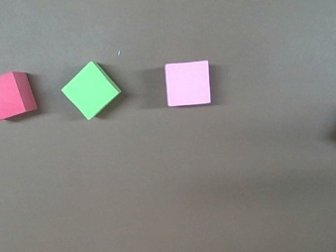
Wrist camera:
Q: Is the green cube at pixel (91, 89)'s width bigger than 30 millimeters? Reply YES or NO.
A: YES.
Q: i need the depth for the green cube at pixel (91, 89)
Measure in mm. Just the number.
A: 557
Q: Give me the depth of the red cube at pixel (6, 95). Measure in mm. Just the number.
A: 558
